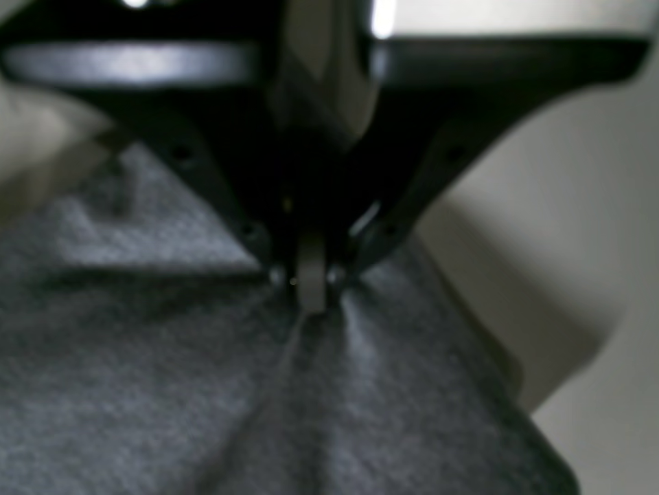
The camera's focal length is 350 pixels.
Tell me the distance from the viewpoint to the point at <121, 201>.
4.2in.
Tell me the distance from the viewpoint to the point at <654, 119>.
3.9in.
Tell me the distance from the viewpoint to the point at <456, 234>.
4.2in.
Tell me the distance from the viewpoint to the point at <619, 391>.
4.3in.
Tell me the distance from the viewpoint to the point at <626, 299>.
4.2in.
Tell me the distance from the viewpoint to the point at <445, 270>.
4.2in.
